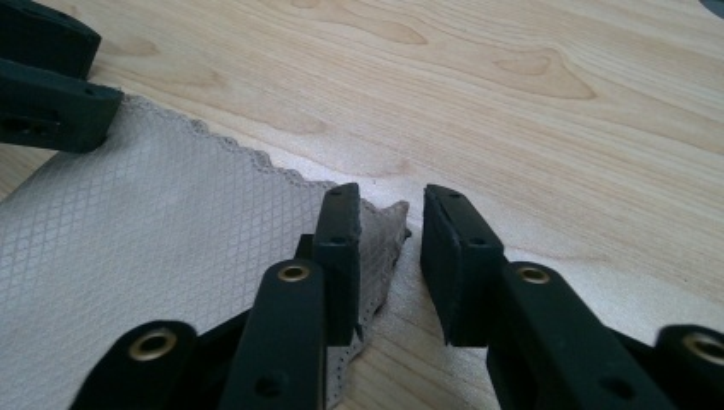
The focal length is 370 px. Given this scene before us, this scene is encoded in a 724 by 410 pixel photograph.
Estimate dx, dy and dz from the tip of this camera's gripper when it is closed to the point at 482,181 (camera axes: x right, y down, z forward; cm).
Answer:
(3.1, -1.4, 0.9)

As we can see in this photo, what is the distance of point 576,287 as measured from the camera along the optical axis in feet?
0.345

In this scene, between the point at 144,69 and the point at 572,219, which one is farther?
the point at 144,69

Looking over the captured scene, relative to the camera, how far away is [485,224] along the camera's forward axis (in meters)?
0.077

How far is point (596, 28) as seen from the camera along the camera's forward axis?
15.3cm

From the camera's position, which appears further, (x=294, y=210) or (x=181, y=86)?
(x=181, y=86)

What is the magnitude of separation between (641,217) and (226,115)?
0.472 ft

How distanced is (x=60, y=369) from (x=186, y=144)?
0.070 meters

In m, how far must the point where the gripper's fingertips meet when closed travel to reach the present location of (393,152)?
0.029

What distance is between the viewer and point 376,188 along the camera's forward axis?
0.122 meters

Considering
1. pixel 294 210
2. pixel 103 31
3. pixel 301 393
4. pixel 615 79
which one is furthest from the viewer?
pixel 103 31

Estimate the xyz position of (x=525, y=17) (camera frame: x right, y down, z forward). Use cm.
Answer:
(6.9, -7.9, 15.7)

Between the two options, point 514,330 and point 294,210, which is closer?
point 514,330

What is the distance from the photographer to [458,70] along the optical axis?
14.4cm

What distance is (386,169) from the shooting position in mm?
125

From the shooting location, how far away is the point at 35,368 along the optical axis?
99 millimetres

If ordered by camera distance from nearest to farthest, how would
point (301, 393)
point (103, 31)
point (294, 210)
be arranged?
point (301, 393)
point (294, 210)
point (103, 31)

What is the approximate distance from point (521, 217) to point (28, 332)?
0.482ft

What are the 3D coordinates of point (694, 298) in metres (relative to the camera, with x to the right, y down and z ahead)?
(0.093, 0.026, 0.103)

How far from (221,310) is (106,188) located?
0.050 metres

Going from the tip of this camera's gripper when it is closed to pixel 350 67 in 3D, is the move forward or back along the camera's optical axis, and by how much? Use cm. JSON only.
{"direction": "forward", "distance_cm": 3.4}

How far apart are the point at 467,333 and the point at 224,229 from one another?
0.065 meters

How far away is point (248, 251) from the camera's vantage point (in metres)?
0.096

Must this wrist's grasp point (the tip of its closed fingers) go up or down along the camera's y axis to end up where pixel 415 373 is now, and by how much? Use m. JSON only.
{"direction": "down", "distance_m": 0.037}

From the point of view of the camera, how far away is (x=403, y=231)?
0.098 meters

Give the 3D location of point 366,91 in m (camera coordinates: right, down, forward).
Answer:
(0.002, -0.043, 0.141)

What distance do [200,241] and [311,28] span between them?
10.6 cm
